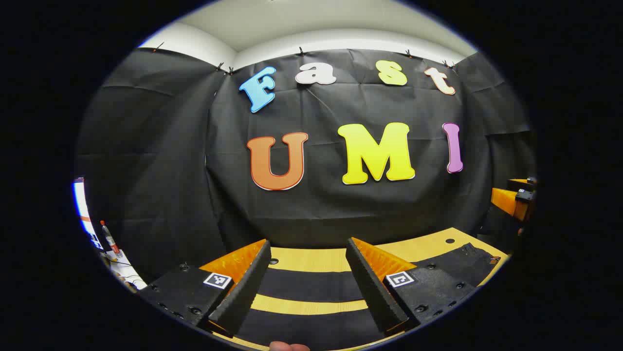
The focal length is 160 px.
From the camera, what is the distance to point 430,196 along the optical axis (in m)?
0.56

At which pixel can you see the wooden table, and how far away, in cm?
(311, 260), 55.8 cm

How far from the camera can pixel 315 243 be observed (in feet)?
2.22

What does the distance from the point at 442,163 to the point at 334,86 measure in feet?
2.16

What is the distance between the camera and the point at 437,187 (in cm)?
54.0

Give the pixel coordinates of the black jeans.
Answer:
[311,285]

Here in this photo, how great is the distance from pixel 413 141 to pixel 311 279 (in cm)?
75.3

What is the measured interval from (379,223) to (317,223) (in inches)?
11.38

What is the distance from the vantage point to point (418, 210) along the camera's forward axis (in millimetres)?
573

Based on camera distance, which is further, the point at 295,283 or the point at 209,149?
the point at 209,149

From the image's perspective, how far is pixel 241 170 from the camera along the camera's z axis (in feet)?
2.31

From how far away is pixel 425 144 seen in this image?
56.0 cm

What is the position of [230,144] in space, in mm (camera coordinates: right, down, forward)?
(-410, -204, 708)

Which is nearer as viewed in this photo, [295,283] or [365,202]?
[295,283]

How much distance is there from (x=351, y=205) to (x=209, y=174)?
751 mm

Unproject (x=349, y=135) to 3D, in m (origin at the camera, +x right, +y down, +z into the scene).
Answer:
(0.166, -0.213, 0.628)

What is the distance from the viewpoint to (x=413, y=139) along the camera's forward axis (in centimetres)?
57.8

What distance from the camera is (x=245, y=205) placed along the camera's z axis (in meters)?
0.70
